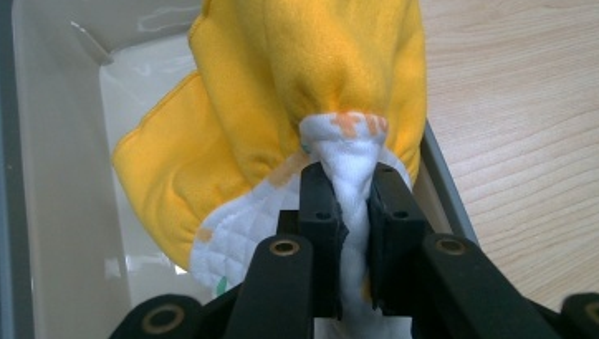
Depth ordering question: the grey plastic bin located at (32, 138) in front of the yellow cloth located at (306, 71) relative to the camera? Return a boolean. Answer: False
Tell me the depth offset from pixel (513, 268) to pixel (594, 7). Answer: 2.4 inches.
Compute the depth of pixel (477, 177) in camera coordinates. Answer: 9.9 inches.
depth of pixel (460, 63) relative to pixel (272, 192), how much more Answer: 5.8 inches.
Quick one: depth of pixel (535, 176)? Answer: 9.9 inches.
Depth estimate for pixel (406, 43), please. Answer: 4.7 inches.
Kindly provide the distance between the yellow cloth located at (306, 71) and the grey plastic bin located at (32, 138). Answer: 6.8 inches.
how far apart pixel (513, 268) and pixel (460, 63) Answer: 6.2 inches.
